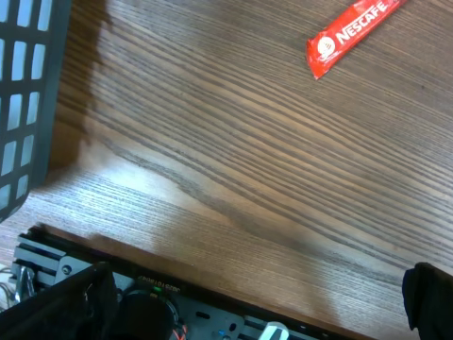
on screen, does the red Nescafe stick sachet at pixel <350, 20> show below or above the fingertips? above
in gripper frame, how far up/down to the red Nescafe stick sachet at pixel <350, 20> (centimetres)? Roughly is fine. up by 7
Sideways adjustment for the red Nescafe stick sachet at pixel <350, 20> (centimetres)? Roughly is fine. right by 7
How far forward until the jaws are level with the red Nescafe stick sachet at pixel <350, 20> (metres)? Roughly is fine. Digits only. 0.22
